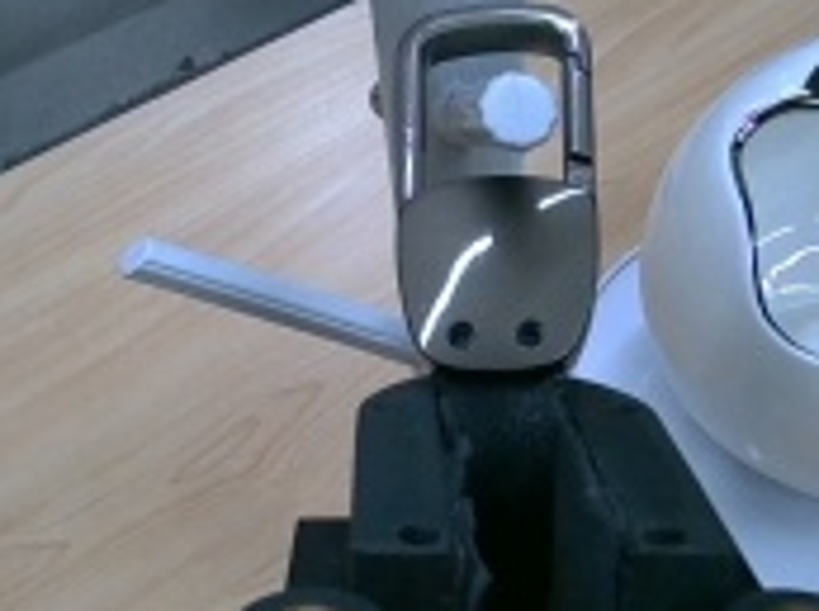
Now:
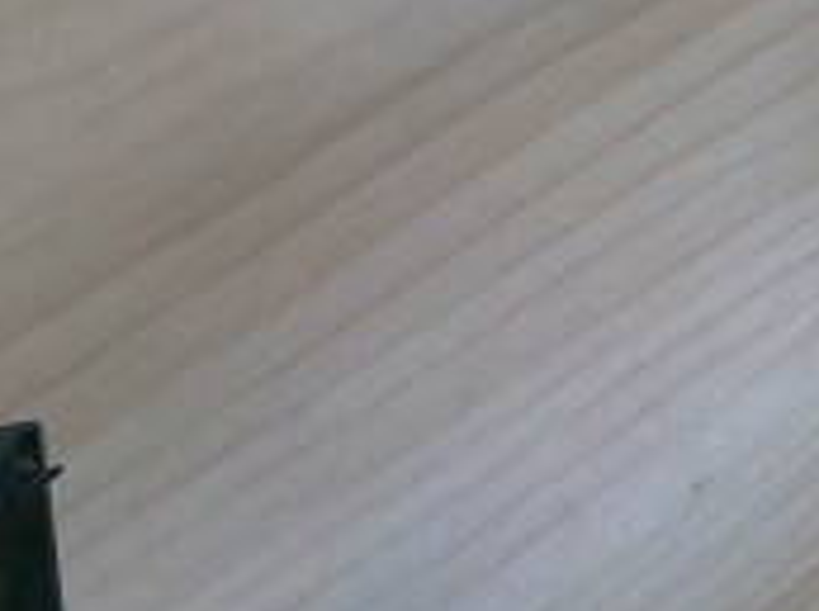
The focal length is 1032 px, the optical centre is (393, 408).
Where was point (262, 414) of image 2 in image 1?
out of view
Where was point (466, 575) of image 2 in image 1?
out of view
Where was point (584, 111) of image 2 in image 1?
out of view
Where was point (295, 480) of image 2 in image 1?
out of view
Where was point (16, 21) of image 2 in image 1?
out of view
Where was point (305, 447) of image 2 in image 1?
out of view
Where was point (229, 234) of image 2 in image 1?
out of view
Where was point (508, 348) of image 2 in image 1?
out of view
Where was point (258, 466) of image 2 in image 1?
out of view
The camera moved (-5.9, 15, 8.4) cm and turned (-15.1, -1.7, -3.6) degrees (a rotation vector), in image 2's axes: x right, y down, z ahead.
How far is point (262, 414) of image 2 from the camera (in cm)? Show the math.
In image 1: out of view, so can't triangulate
Depth ≈ 15.4 cm
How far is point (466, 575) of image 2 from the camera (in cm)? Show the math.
In image 1: out of view, so can't triangulate
Depth ≈ 14.2 cm
